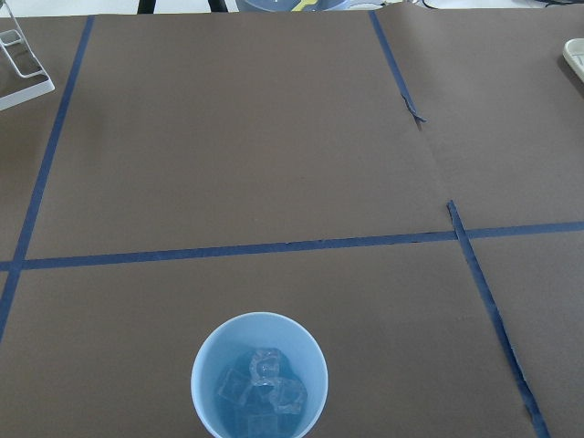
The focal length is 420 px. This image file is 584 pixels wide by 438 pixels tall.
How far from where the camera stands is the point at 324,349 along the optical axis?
1.099ft

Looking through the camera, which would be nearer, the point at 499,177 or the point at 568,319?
the point at 568,319

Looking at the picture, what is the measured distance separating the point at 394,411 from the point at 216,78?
41.5cm

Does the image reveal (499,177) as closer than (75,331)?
No

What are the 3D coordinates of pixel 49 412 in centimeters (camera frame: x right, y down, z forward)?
(-17.3, 13.6, 30.0)

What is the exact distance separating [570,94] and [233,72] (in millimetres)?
426

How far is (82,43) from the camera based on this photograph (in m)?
0.550

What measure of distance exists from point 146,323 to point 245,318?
0.124 m

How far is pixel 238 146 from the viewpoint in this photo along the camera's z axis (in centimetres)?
45.7

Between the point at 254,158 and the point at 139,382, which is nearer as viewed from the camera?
the point at 139,382

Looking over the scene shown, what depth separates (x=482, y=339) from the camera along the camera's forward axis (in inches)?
13.54

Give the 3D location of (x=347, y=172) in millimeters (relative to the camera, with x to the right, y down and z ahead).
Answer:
(57, -52, 443)

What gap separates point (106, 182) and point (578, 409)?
0.450 meters

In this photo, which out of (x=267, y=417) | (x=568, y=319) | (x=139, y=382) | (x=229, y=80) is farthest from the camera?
(x=229, y=80)

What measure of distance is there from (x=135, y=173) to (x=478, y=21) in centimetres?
53.2

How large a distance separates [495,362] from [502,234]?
0.420 ft

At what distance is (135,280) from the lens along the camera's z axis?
36.2cm

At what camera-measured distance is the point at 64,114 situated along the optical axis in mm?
474

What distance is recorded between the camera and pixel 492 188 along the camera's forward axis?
17.23 inches

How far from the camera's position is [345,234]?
39.8cm

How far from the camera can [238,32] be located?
579 millimetres

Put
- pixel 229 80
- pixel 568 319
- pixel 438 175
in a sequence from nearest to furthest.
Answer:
pixel 568 319 < pixel 438 175 < pixel 229 80

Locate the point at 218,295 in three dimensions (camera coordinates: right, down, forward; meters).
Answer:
(-0.062, 0.062, 0.358)
